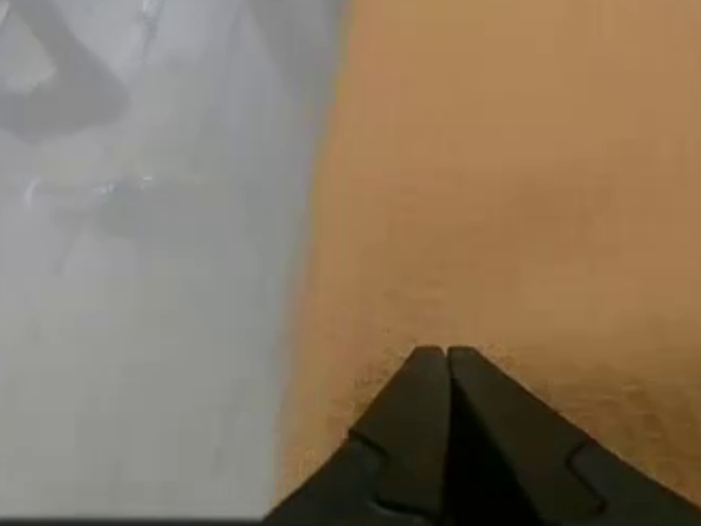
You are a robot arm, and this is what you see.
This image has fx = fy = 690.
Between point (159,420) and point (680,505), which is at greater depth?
point (159,420)
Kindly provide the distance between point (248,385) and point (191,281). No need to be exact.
roughly 31 mm
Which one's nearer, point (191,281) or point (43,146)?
point (191,281)
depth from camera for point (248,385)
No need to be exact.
roughly 133 mm
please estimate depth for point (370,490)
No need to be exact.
roughly 63 mm
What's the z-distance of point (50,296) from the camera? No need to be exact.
roughly 165 mm
